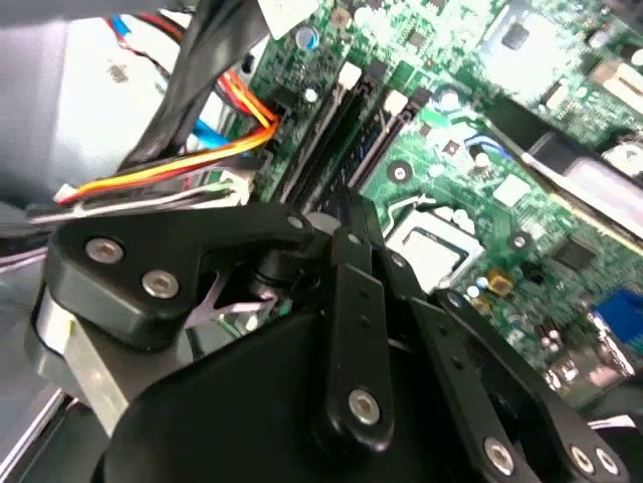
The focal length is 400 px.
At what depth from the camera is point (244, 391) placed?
0.065 meters

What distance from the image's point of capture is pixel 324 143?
0.176 metres

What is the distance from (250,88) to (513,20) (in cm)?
11.0

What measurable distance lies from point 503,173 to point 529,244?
0.044m

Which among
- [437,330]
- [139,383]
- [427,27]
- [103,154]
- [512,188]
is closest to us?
[139,383]

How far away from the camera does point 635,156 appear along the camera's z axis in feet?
0.565

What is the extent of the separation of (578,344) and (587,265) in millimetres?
52

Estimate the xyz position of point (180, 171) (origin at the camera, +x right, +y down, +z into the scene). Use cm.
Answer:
(-5.1, -2.4, 14.4)

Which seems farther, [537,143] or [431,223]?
[431,223]

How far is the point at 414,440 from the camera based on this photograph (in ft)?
0.237

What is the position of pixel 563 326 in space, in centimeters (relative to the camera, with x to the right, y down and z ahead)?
(14.5, 5.3, 23.5)

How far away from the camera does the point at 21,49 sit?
7.55 inches

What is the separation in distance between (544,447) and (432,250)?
0.128m

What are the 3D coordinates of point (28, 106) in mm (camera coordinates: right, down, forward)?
(-153, -69, 206)

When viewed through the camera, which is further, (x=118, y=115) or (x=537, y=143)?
(x=118, y=115)

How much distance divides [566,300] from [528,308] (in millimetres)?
20

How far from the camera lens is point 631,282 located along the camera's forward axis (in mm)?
215

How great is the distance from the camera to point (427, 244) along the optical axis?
0.674ft

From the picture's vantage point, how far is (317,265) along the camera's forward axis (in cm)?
11.7

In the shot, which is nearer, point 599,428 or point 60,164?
point 599,428

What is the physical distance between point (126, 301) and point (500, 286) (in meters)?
0.198

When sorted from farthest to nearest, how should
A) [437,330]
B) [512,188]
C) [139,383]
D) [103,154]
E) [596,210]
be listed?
1. [103,154]
2. [512,188]
3. [596,210]
4. [437,330]
5. [139,383]

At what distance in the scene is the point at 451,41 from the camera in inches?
6.26
